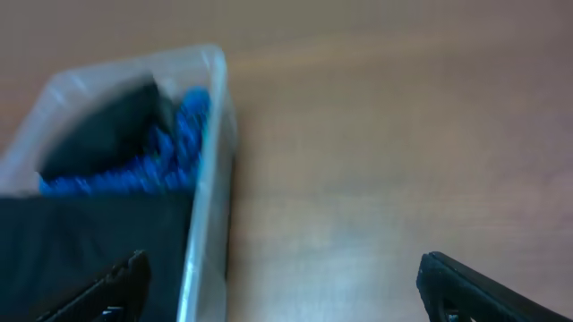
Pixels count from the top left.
Measured from the fingertips, the container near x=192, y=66 is 412 mm away.
Only counting the approach direction, the larger black cloth near x=66, y=235 is forward of the fingertip plane by 151 mm.
The side offset from the fingertips to the larger black cloth near x=66, y=235 works out to 212 mm left.
